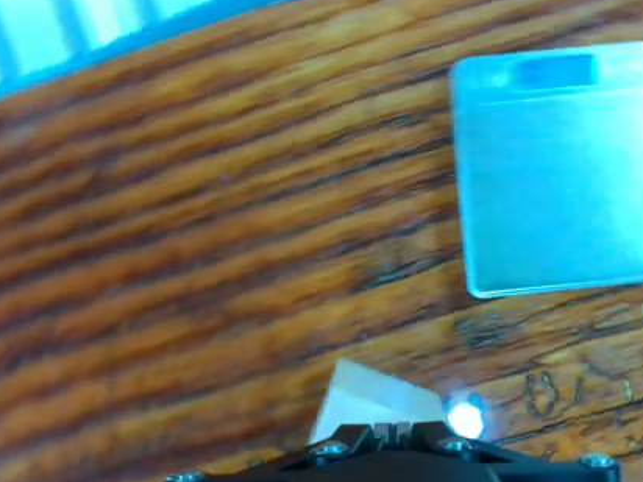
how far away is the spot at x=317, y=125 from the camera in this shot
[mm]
Approximately 381 mm
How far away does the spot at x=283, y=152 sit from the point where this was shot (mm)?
Approximately 384 mm
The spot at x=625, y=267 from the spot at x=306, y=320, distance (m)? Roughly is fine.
Approximately 0.17 m
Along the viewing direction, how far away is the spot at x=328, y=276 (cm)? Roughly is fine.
Approximately 39 cm
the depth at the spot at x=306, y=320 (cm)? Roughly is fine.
Approximately 39 cm
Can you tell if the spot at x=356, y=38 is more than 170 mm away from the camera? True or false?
True
